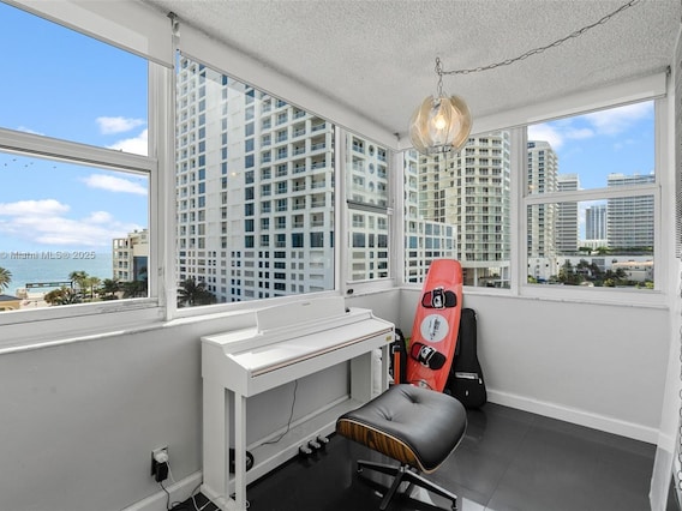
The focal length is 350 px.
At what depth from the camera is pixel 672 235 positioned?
246 centimetres

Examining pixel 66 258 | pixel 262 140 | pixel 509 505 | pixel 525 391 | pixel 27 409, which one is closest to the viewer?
pixel 27 409

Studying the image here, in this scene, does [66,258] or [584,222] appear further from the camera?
[584,222]

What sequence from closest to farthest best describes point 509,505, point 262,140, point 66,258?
1. point 66,258
2. point 509,505
3. point 262,140

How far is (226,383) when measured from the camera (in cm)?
173

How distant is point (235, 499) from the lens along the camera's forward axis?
5.66 ft

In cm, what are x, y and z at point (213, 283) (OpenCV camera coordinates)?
(-80, 18, 214)

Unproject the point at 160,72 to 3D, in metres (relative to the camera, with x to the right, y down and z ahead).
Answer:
(-0.97, -0.98, 1.83)

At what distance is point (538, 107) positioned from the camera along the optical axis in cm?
294

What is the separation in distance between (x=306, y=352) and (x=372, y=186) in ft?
6.97

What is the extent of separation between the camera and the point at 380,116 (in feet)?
10.7

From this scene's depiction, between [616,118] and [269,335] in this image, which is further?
[616,118]

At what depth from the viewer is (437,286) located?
335cm

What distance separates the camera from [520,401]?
9.85ft

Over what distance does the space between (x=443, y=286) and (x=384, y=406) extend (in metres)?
1.62

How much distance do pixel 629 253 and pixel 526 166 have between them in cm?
103

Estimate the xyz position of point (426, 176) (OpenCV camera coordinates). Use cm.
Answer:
(89, -83, 373)

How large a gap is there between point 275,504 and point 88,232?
169 cm

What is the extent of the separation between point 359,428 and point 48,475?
4.41ft

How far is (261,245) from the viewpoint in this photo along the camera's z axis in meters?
2.48

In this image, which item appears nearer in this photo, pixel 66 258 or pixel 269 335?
pixel 66 258

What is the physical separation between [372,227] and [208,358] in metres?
2.21

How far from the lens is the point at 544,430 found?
2.67 meters
